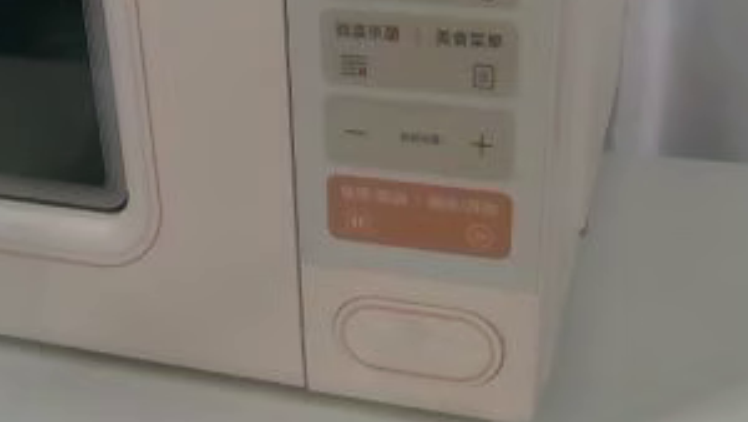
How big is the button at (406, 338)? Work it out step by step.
Physical size ~ 5.7 cm
Edges: (334, 329), (502, 352)
Size in pixels = sqrt((502 - 334)**2 + (352 - 329)**2) = 170 px
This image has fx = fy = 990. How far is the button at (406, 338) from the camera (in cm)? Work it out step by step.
Distance from the camera = focal length * physical size / size in pixels = 990 * 5.7 / 170 = 33.2 cm
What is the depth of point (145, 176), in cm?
32.7
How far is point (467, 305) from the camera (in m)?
0.31
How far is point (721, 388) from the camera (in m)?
0.37
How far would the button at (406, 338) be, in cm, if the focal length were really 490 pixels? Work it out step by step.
Distance from the camera = focal length * physical size / size in pixels = 490 * 5.7 / 170 = 16.4 cm
